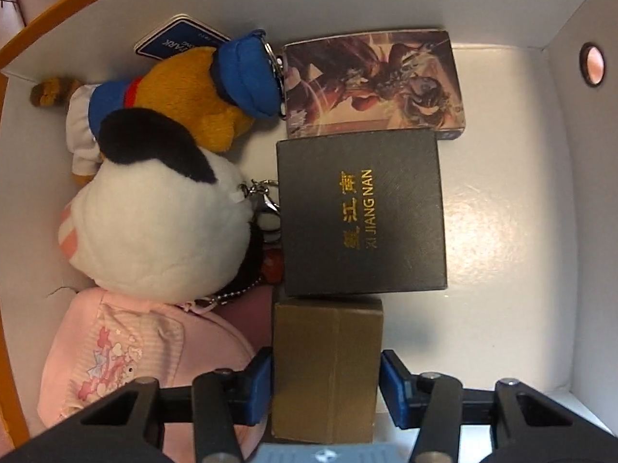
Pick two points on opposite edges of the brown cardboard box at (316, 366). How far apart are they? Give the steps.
Actual size: about 3.6 cm
Opposite edges: (273, 362), (378, 372)
Size in the image = sqrt((378 - 273)^2 + (372 - 362)^2) = 105 px
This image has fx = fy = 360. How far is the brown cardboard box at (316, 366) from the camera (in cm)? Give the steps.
Depth = focal length * actual size / size in the image = 360 * 3.6 / 105 = 12.3 cm
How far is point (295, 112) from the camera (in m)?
0.178
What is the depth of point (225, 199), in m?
0.155
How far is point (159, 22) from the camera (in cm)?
12.8
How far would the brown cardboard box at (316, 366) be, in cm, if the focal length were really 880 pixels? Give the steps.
Depth = focal length * actual size / size in the image = 880 * 3.6 / 105 = 30.2 cm
